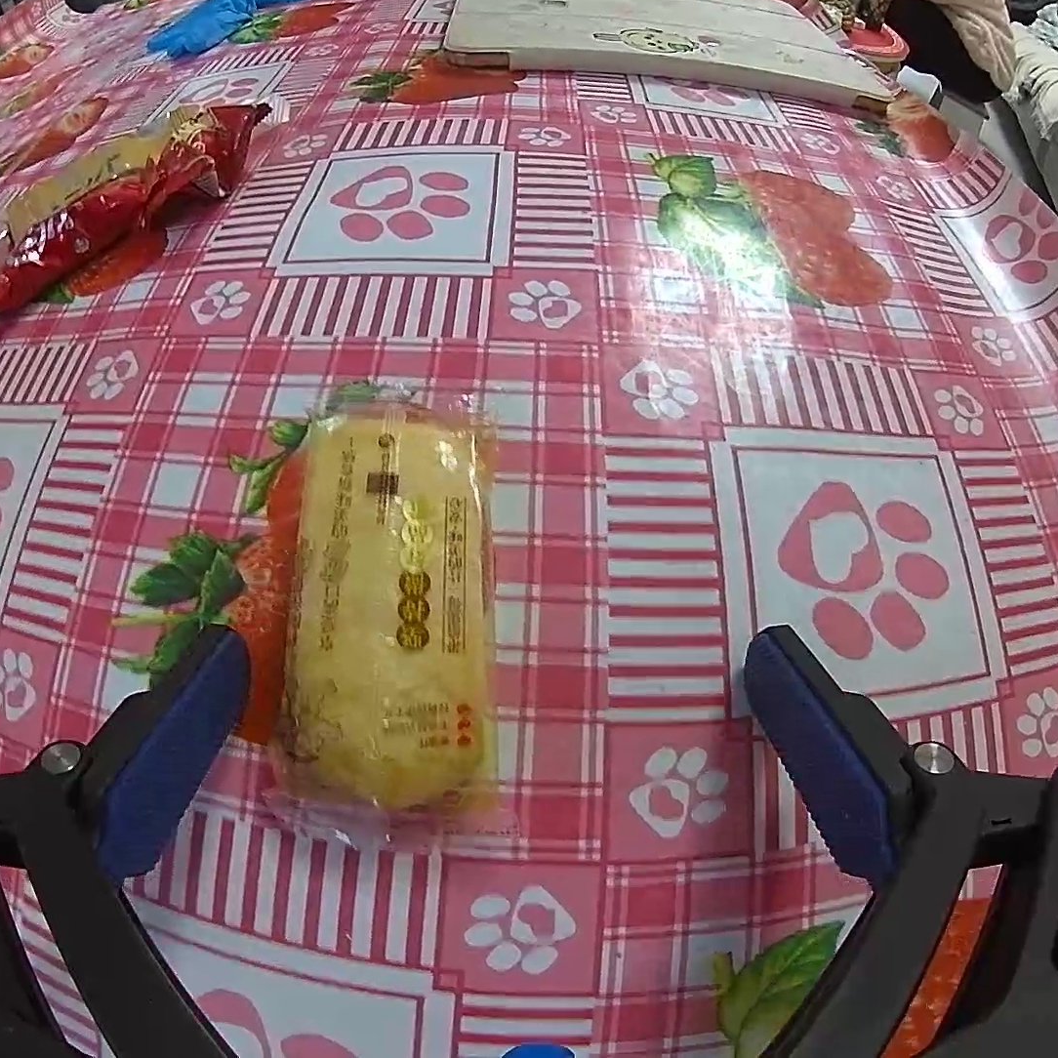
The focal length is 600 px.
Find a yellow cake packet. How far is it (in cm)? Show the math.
Location: (393, 610)
Edges: (291, 606), (493, 606)
Apparent span = 493 - 291 = 202 px
Real span ≈ 3.8 cm
Depth = focal length × real span / apparent span = 600 × 3.8 / 202 = 11.3 cm
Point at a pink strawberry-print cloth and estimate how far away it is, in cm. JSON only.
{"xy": [833, 337], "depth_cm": 15.5}
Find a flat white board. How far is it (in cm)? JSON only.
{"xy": [647, 34], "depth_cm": 25.4}
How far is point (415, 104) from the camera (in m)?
0.228
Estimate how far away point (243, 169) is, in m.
0.206
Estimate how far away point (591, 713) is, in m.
0.108
